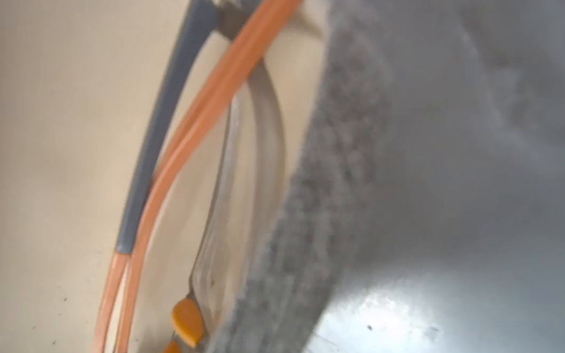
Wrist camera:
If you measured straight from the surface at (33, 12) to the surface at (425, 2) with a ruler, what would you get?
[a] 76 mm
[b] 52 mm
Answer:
[a] 76 mm
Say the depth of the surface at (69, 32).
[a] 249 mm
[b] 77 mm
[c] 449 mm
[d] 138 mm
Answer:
[b] 77 mm
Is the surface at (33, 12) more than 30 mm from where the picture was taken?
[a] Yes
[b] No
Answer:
[a] Yes
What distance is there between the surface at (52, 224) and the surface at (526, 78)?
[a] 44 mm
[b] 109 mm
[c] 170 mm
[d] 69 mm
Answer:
[b] 109 mm
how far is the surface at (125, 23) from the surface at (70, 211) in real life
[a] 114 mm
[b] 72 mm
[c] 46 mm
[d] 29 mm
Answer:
[c] 46 mm
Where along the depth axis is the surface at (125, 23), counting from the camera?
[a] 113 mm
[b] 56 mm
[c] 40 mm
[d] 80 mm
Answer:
[d] 80 mm
